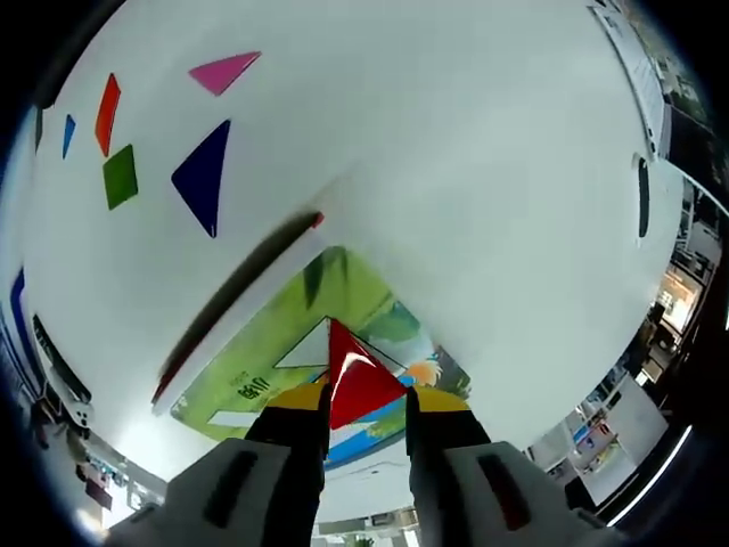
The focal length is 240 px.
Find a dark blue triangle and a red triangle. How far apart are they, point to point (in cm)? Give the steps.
Dark blue triangle: pixel (196, 179), depth ~ 8.9 cm
Red triangle: pixel (362, 386), depth ~ 11.9 cm
Difference in the image plane ~ 13.3 cm
Depth difference = 11.9 - 8.9 = 3.0 cm
Total distance = sqrt(difference in the image plane**2 + depth difference**2) = sqrt(13.3**2 + 3.0**2) = 13.6 cm
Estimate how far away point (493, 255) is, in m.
0.137
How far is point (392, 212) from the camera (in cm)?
11.5
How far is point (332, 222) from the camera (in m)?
0.112
